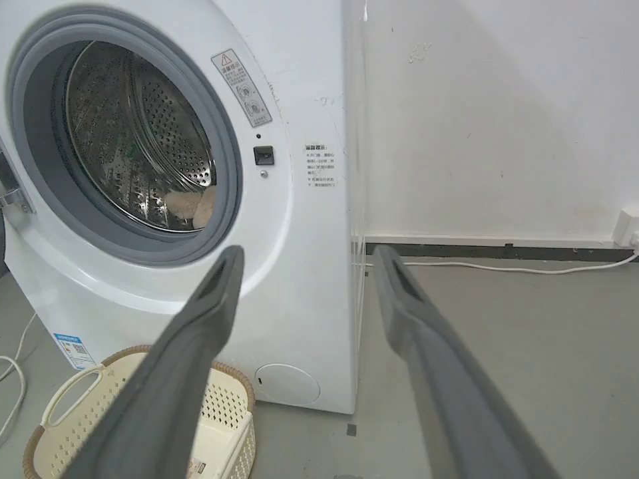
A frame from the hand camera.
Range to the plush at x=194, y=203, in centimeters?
64.6

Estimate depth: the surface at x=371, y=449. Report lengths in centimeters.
54.5

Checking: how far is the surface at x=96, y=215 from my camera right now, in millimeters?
509

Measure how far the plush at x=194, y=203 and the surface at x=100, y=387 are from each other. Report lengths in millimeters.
369

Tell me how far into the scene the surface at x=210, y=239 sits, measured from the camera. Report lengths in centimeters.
44.1

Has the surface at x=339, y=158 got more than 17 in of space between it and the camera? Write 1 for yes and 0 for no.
0

